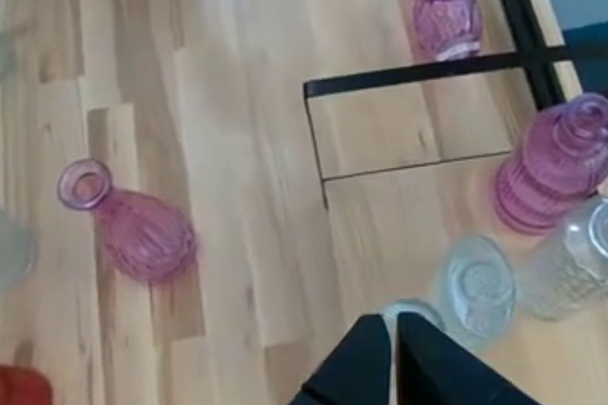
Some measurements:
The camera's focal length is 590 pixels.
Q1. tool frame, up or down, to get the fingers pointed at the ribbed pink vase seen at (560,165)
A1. Down.

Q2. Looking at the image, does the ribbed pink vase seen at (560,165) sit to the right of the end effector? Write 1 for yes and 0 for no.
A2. 1

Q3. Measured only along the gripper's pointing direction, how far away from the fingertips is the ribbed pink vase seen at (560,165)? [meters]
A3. 0.258 m.

